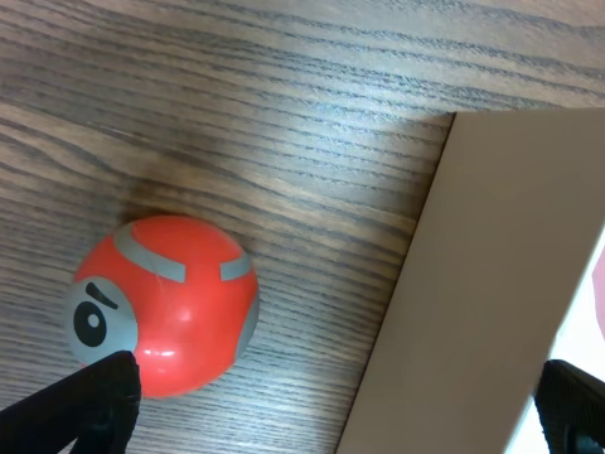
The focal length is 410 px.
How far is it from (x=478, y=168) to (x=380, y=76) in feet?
0.179

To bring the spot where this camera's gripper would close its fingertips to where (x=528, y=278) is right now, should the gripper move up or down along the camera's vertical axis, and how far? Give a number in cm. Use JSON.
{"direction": "up", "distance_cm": 2.1}

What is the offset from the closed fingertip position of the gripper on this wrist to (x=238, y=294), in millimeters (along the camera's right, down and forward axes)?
(-27, -13, 33)

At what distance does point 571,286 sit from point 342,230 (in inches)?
3.86

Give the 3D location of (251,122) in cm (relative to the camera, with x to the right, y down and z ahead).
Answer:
(-1.9, -4.0, 16.0)

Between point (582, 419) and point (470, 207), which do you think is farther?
point (470, 207)

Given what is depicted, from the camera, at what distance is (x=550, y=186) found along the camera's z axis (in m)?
0.102

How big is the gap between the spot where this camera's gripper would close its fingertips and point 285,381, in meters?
0.102

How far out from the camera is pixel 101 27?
0.147 m

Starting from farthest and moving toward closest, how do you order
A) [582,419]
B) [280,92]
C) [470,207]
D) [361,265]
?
[361,265]
[280,92]
[470,207]
[582,419]

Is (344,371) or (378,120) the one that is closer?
(378,120)

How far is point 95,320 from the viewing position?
11.7cm

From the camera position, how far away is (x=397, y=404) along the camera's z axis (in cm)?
15.2

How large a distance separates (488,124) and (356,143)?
0.051 meters

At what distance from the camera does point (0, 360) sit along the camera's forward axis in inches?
6.74

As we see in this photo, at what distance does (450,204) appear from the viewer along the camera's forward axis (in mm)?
151

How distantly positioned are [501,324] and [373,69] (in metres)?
0.107

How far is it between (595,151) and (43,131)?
6.81 inches

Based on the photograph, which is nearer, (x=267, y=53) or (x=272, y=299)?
(x=267, y=53)

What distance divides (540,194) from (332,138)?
8.4 centimetres

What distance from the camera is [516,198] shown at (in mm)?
114

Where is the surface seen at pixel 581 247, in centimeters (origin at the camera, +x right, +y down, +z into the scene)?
(6.4, 0.5, 8.7)

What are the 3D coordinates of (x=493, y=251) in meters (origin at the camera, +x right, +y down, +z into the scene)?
(0.058, 0.007, 0.119)

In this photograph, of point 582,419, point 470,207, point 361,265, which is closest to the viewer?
point 582,419

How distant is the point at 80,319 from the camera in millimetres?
120

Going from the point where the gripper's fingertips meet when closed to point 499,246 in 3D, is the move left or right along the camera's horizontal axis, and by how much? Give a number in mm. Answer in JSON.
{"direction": "right", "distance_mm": 50}

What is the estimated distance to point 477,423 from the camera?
10.7cm
